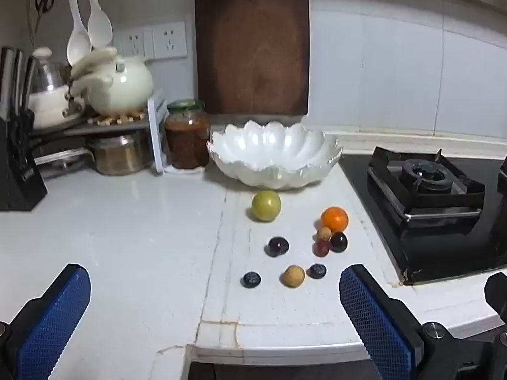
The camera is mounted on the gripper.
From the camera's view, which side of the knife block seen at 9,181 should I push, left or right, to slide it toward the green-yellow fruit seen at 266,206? left
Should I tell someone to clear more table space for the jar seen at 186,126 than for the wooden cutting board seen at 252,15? no
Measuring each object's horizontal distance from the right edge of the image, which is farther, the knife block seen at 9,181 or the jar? the knife block
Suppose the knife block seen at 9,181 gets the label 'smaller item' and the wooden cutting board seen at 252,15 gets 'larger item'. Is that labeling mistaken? no
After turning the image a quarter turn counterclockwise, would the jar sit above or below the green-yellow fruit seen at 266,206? below
